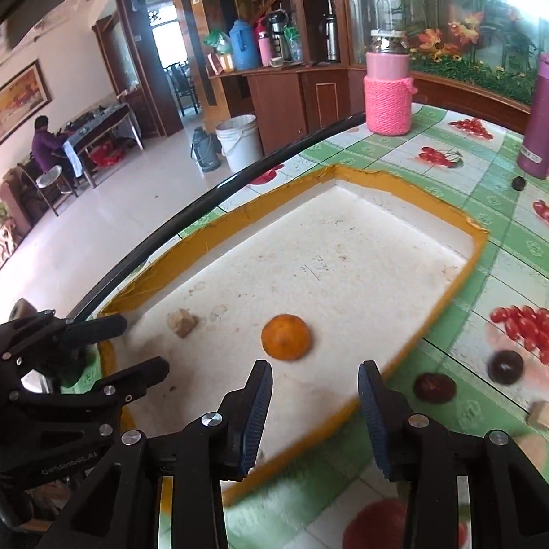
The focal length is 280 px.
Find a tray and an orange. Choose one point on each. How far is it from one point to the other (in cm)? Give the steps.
Tray: pixel (362, 255), depth ≈ 23.9 cm
Orange: pixel (285, 336), depth ≈ 17.4 cm
Difference across the image ≈ 8.7 cm
Depth difference = 23.9 - 17.4 = 6.5 cm
Straight-line distance = sqrt(difference across the image^2 + depth difference^2) = sqrt(8.7^2 + 6.5^2) = 10.9 cm
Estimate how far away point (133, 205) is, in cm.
184.3
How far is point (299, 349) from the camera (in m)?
0.178
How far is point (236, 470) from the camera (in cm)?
6.1
